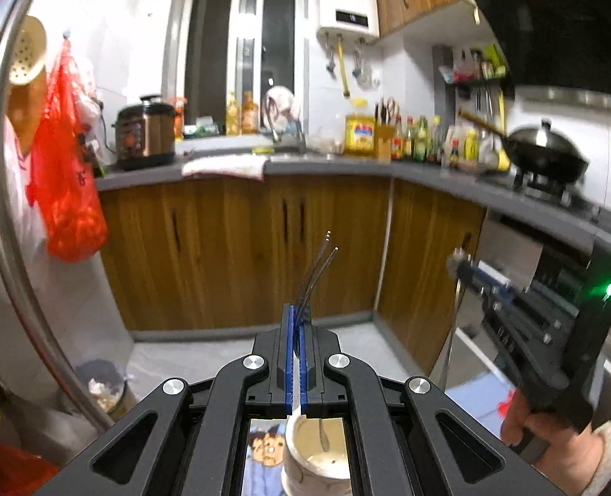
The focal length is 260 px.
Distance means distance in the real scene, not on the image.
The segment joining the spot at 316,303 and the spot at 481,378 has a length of 83.1cm.
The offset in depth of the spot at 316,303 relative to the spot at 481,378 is 78.7cm.
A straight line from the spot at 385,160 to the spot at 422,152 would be 21.2cm long.
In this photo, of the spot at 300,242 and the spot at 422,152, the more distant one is the spot at 422,152.
